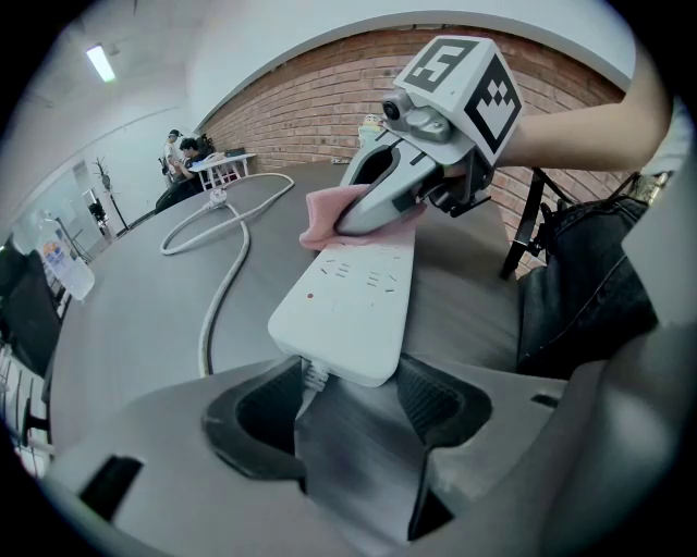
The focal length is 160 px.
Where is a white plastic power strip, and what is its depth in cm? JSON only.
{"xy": [342, 318], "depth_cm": 10.3}
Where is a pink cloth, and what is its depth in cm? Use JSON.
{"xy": [325, 203], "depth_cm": 12.8}
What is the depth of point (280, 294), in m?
0.149
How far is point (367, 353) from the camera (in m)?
0.088
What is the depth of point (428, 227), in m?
0.254
